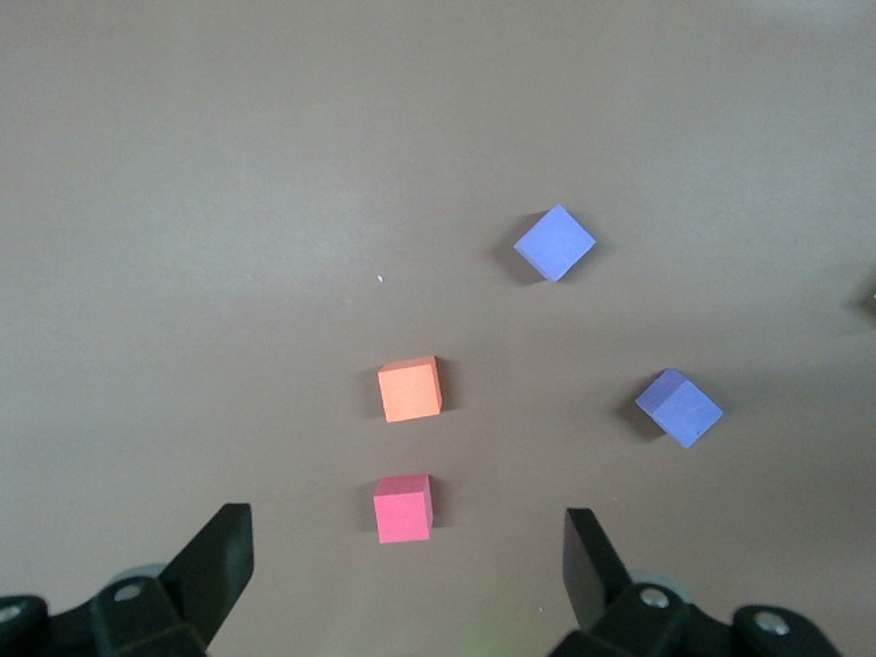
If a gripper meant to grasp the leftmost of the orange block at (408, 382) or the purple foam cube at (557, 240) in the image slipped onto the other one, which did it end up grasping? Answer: the purple foam cube
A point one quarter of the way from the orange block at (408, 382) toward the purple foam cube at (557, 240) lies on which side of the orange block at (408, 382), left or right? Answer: right
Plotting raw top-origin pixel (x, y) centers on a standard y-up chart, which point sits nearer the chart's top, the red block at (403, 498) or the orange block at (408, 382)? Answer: the red block
